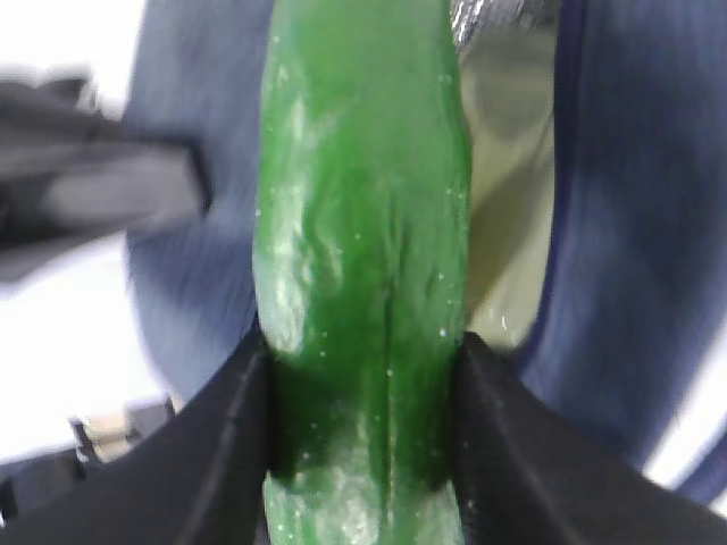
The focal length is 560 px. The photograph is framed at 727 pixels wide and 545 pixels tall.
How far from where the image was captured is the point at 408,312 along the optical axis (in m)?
0.09

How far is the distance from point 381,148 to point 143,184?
0.09 meters

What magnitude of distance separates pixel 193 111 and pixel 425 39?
0.265 feet

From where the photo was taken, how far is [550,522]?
5.9 centimetres

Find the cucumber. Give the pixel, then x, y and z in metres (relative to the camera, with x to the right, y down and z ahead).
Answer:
(365, 227), at (0.000, -0.004, 0.090)

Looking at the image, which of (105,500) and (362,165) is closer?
(105,500)

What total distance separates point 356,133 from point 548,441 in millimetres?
53

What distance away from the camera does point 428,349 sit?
0.10 metres

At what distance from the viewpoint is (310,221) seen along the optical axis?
0.298ft

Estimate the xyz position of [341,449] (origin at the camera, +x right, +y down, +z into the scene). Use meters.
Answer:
(-0.004, 0.034, 0.096)

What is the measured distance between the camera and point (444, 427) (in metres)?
0.10

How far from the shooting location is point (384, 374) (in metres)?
0.09

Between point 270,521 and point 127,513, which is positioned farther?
point 270,521

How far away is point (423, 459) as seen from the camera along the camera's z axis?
0.10 meters

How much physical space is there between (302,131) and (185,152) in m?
0.07

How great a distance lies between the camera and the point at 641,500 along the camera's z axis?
2.49 inches

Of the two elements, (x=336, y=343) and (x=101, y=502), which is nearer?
(x=101, y=502)

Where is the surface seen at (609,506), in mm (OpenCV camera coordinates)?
(27, 28, 62)
